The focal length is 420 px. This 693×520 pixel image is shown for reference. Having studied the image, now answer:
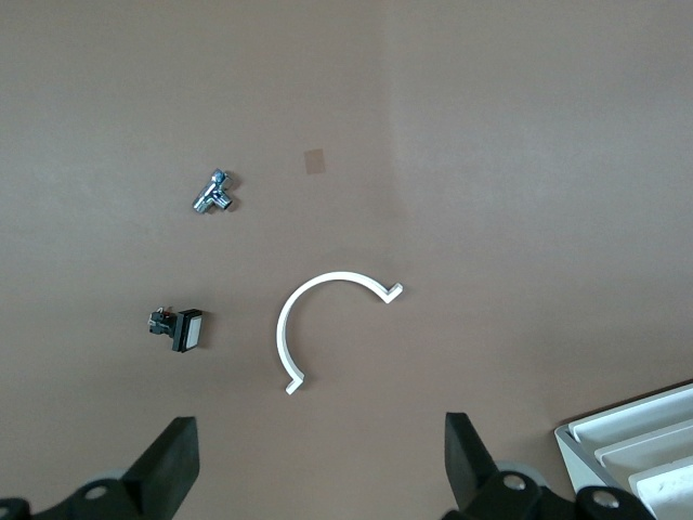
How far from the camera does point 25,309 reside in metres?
0.55

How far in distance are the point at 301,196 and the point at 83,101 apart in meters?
0.30

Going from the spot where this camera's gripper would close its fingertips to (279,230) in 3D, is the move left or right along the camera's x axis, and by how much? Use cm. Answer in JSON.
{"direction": "left", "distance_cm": 7.9}

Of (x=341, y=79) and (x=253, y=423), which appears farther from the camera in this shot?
(x=253, y=423)

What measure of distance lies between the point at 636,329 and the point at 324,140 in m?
0.47

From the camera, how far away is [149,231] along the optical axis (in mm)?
540

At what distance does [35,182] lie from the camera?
1.759 ft

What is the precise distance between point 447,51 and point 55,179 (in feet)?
1.72

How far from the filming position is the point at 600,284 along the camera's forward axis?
21.14 inches

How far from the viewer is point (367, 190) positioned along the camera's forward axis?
1.741 ft

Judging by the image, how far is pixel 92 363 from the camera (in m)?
0.56

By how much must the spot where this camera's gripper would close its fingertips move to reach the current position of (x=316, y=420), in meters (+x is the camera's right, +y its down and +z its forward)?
(-0.034, 0.146, 0.394)

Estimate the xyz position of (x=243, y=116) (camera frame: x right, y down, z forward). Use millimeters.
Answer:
(-134, -186, 525)

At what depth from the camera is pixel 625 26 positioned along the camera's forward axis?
509 millimetres

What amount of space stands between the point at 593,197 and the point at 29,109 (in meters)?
0.72

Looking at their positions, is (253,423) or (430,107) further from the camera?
(253,423)

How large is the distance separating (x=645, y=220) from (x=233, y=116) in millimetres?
539

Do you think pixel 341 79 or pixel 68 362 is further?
pixel 68 362

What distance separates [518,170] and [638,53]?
20.1cm

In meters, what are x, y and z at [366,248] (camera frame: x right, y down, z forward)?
(0.021, -0.021, 0.537)

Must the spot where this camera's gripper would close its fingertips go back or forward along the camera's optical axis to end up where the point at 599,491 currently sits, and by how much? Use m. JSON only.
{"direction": "back", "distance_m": 0.066}

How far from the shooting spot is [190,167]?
1.744 feet

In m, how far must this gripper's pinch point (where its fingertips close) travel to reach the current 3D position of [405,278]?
0.39

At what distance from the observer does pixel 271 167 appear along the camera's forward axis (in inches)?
20.87

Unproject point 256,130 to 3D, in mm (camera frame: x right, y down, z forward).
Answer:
(-118, -169, 526)
